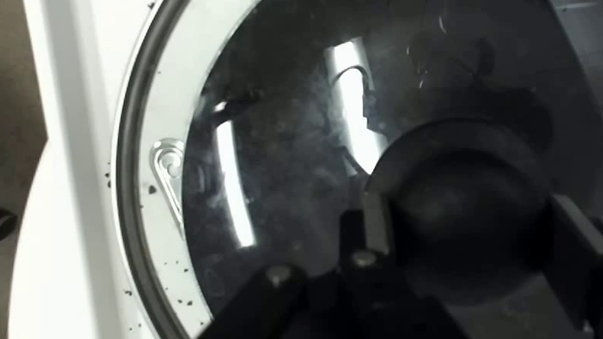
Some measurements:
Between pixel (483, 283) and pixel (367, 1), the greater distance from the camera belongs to pixel (367, 1).
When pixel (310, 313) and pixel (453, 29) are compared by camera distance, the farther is pixel (453, 29).
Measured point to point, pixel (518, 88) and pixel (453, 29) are 3.3cm apart.
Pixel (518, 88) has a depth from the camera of 20.2cm.
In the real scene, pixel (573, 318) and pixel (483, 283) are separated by 2.5cm, point to point.
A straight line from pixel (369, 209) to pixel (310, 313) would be 4.7cm long.
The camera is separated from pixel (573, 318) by 13.8cm.
